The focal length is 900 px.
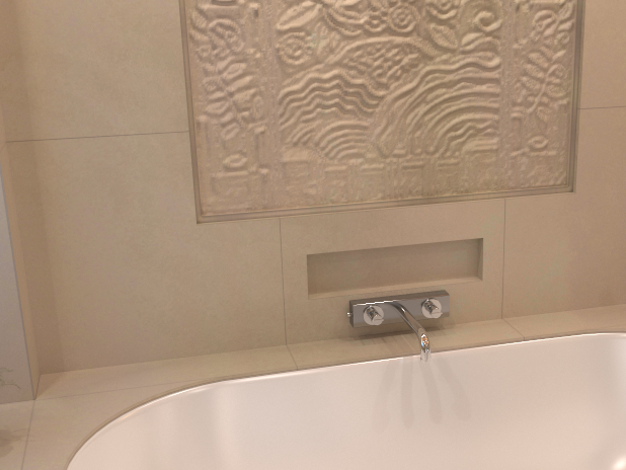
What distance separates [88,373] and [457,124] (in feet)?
3.84

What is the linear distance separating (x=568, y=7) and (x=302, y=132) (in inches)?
31.6

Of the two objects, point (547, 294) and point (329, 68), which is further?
point (547, 294)

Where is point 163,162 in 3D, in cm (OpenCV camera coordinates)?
(-37, -18, 228)

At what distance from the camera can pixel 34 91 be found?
217 centimetres

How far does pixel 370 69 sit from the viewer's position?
7.71 feet

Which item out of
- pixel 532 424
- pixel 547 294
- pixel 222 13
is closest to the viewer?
pixel 222 13

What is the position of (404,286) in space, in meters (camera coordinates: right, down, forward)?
(0.26, 0.14, 2.53)

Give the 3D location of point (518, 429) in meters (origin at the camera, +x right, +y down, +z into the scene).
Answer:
(0.56, 0.54, 2.41)

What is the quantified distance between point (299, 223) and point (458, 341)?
54 centimetres

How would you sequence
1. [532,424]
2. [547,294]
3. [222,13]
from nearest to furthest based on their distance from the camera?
[222,13], [532,424], [547,294]

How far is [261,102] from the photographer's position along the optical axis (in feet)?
7.59

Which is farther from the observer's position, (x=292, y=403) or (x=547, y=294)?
(x=547, y=294)

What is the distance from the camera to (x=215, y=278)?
2.38m

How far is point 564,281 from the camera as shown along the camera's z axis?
260 centimetres

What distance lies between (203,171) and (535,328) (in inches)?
40.1

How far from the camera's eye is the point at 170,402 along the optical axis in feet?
7.31

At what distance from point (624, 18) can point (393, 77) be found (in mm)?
667

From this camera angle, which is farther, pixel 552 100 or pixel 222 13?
pixel 552 100

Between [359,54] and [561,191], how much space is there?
72 centimetres

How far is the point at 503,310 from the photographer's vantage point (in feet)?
8.48

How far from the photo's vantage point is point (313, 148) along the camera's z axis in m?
2.37

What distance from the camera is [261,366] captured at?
234 cm
